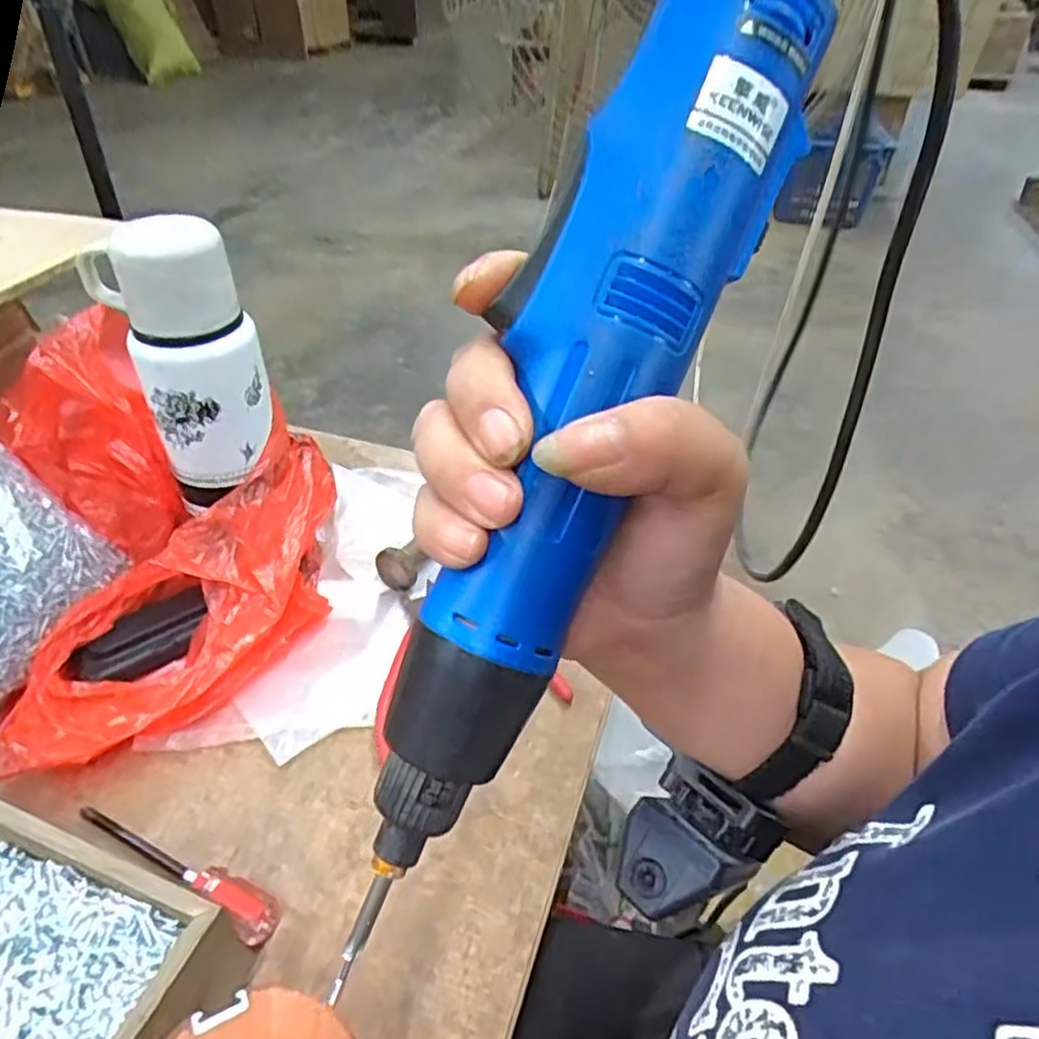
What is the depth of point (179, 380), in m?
0.42
